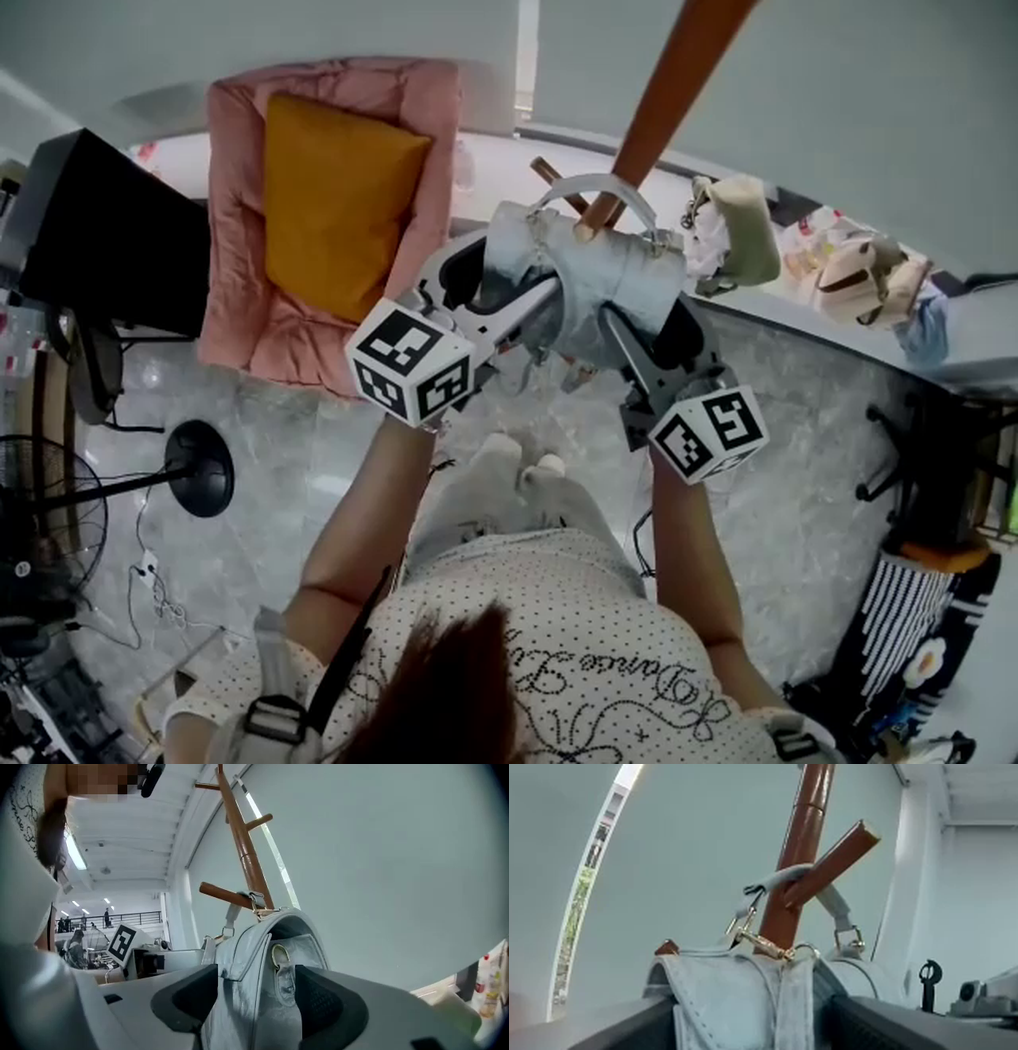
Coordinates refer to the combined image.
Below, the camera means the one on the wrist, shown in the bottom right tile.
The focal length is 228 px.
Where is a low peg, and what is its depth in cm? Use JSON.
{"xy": [827, 860], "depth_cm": 13.0}
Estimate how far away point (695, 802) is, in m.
0.58
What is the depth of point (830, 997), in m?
0.09
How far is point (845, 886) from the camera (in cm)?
113.0
